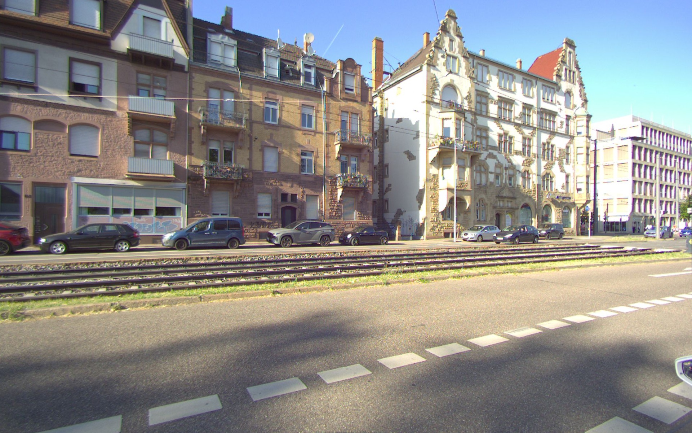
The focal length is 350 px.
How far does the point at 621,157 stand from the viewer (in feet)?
257

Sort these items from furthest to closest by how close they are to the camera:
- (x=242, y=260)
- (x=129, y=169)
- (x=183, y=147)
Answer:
(x=183, y=147) → (x=129, y=169) → (x=242, y=260)

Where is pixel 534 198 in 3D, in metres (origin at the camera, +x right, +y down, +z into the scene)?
(22.37, -2.34, 42.72)

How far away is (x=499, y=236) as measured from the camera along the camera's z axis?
27.0 meters

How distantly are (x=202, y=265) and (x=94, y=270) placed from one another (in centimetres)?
310

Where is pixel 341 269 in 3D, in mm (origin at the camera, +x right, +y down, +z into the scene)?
(-243, 1554, 11422)

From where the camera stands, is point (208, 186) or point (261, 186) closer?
point (208, 186)

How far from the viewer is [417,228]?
34.1m

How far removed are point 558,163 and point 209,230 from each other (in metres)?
43.5

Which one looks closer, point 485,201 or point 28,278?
point 28,278

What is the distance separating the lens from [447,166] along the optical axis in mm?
34355

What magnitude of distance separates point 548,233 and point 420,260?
97.9ft

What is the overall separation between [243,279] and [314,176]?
19.2m

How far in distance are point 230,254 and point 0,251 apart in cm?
1099

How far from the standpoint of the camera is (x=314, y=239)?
2317 cm

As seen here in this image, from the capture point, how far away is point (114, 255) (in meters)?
14.2

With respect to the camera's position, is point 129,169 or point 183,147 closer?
point 129,169

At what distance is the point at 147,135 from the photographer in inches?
892

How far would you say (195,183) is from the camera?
23.9m

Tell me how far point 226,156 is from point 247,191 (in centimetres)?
582

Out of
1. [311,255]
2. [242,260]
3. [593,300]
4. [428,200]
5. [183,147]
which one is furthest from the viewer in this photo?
[428,200]

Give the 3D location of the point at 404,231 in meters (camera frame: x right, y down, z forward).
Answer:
(5.68, 1.24, 36.02)

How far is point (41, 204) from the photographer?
2003 cm
